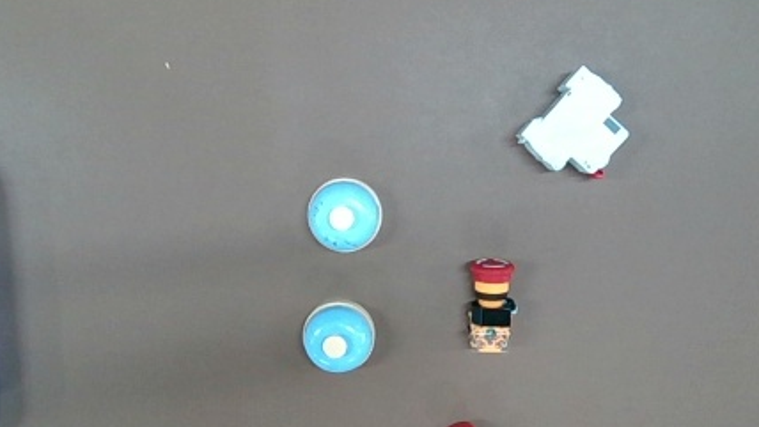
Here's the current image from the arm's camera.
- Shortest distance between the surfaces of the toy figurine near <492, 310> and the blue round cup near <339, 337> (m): 0.082
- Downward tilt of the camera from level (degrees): 84
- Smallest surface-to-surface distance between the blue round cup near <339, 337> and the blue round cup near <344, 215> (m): 0.047
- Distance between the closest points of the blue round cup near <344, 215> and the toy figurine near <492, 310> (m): 0.082
